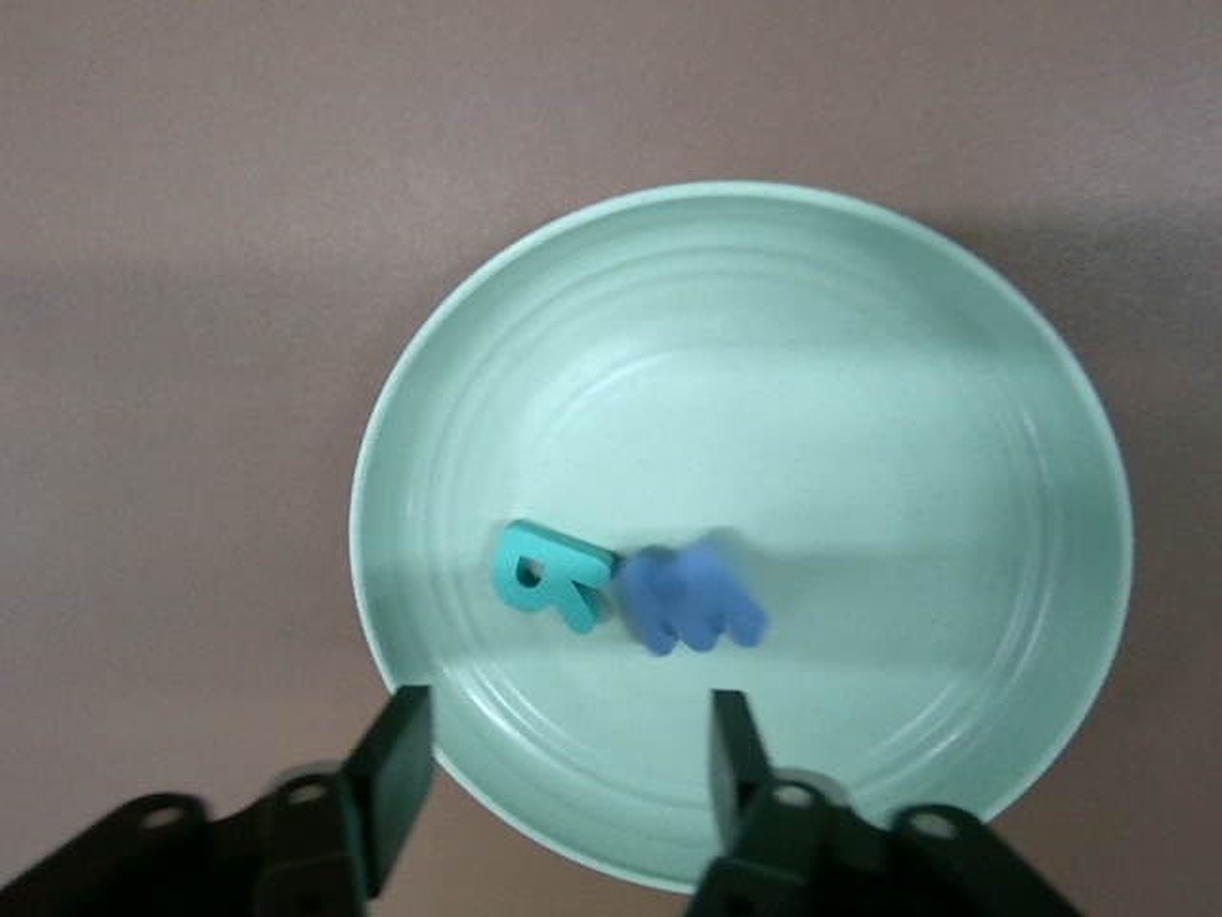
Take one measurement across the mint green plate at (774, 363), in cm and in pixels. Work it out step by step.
True size ≈ 19.6 cm
Edge pixels: (362, 611), (1109, 435)
Size in pixels = √((1109 - 362)² + (611 - 435)²) = 767 px
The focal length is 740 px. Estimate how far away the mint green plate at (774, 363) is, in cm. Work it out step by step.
Depth = focal length × true size / size in pixels = 740 × 19.6 / 767 = 18.9 cm
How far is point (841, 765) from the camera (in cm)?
22.2
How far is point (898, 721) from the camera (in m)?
0.216
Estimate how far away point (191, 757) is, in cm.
26.8
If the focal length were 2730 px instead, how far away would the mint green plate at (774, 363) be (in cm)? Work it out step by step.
Depth = focal length × true size / size in pixels = 2730 × 19.6 / 767 = 69.8 cm
